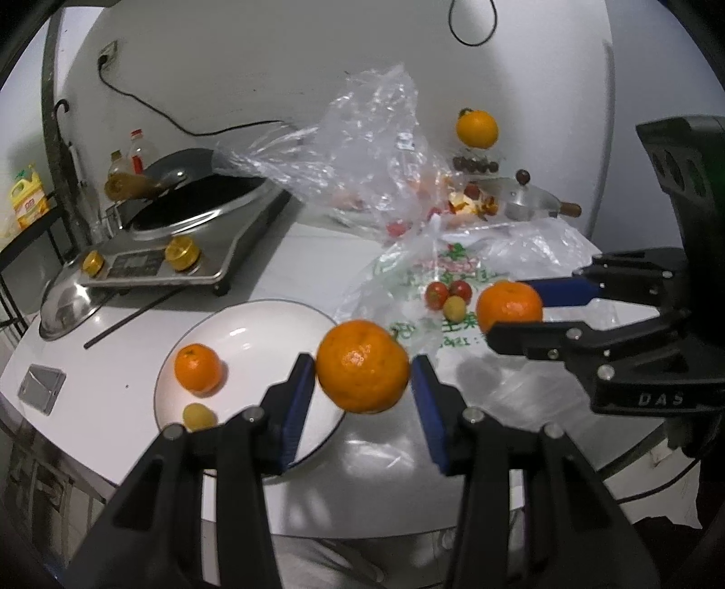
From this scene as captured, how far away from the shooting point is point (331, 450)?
0.18m

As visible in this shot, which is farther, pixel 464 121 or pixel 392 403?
pixel 464 121

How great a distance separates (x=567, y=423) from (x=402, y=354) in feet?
0.61

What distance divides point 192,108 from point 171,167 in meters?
0.30

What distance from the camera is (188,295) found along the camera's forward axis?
0.34m

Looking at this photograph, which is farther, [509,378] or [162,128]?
[162,128]

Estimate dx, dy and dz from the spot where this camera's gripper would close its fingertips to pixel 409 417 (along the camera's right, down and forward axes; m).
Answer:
(0.037, 0.060, 0.064)

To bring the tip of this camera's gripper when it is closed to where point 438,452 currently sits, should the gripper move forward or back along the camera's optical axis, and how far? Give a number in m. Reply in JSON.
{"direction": "back", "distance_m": 0.059}

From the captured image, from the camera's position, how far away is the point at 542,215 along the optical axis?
0.37 meters

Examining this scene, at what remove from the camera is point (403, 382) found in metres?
0.11

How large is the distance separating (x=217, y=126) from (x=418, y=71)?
517 millimetres

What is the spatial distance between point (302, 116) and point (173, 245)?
1.605 ft

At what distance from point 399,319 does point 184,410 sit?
0.712 ft

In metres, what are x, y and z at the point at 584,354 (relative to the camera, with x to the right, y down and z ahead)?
(0.091, 0.025, 0.084)

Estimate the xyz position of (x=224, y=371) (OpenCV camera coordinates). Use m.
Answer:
(-0.125, 0.072, 0.227)

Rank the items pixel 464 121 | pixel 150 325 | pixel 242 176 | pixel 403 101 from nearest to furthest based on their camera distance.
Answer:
1. pixel 150 325
2. pixel 403 101
3. pixel 242 176
4. pixel 464 121

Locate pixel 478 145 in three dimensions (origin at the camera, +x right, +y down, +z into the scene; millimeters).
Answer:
(255, -320, 503)

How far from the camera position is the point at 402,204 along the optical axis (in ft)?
1.28

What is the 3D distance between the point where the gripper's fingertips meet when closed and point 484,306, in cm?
7.4

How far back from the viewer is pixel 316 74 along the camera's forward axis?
1.637 ft

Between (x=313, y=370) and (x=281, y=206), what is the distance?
1.529 ft

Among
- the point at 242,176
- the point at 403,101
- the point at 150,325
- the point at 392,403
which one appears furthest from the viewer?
the point at 242,176

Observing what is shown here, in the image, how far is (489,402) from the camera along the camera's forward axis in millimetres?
197

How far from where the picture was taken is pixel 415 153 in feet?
1.27

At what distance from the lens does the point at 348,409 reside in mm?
111

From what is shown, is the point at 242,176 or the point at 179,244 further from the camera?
the point at 242,176

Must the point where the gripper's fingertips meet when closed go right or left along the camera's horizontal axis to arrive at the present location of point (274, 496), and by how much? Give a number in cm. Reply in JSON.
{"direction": "left", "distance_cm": 5.9}
